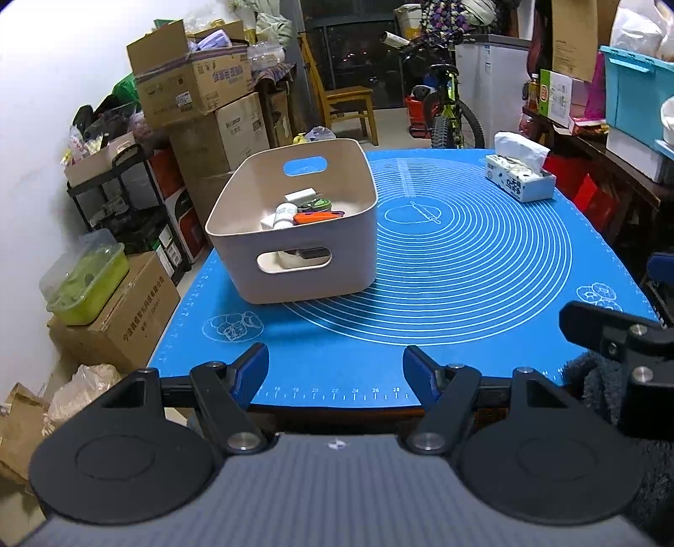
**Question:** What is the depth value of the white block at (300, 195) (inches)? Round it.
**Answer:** about 21 inches

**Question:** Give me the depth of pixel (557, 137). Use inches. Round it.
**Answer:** about 44 inches

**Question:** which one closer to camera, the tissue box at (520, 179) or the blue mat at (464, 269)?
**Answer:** the blue mat

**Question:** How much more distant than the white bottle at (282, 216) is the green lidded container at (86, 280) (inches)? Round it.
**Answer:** about 13 inches

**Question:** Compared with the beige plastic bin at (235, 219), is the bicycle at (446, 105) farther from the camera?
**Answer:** yes

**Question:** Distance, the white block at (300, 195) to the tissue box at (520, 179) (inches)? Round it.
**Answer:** about 16 inches

